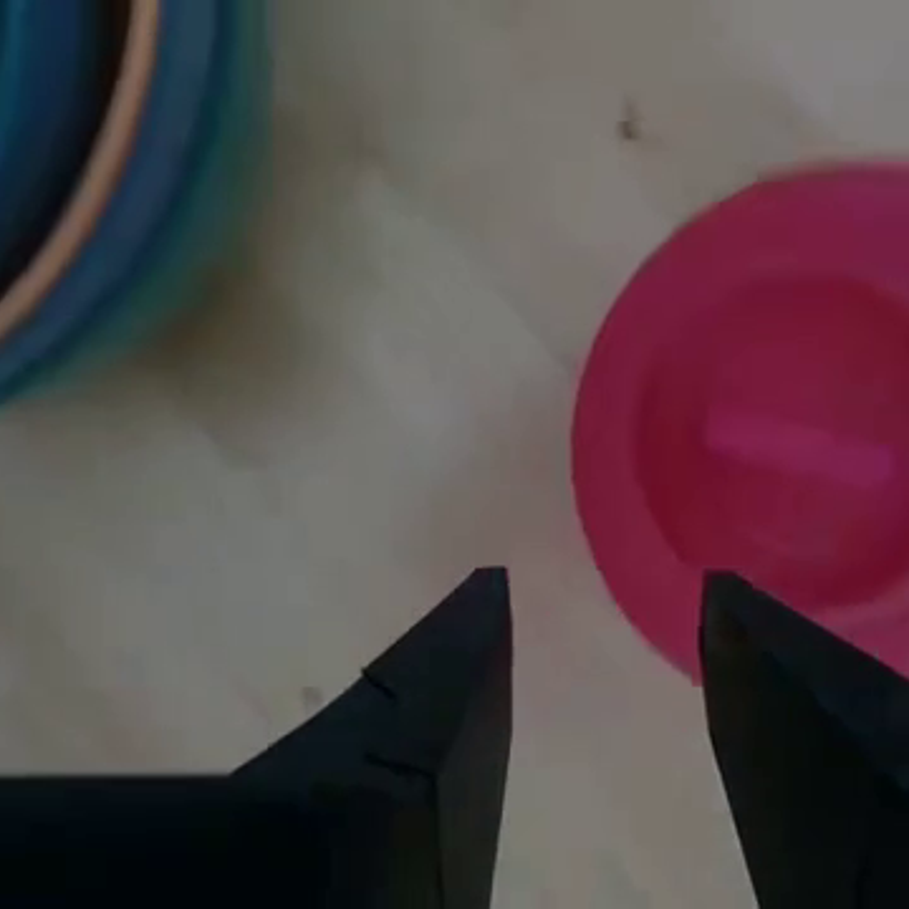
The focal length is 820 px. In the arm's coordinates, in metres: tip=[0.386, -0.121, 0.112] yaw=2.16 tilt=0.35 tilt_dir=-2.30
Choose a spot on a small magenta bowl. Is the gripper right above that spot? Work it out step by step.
Small magenta bowl: pixel (864, 430)
Spot straight below the gripper: (593, 520)
Offset right in the picture: about 0.072 m
Offset up in the picture: about 0.024 m
Picture right, in the arm's axes = (cos(yaw), sin(yaw)) = (cos(2.16), sin(2.16)) = (-0.556, 0.831)
Picture up, in the arm's axes = (-sin(yaw), cos(yaw)) = (-0.831, -0.556)
Move = offset right * picture right + offset up * picture up = 0.072 * (-0.556, 0.831) + 0.024 * (-0.831, -0.556) = (-0.060, 0.046) m
New position = tip + move = (0.386, -0.121) + (-0.060, 0.046) = (0.326, -0.075) m
Distance to move = sqrt((-0.060)^2 + 0.046^2) = 0.076 m
Lined up (within 0.02 m)? 0.076 >= 0.02, so no
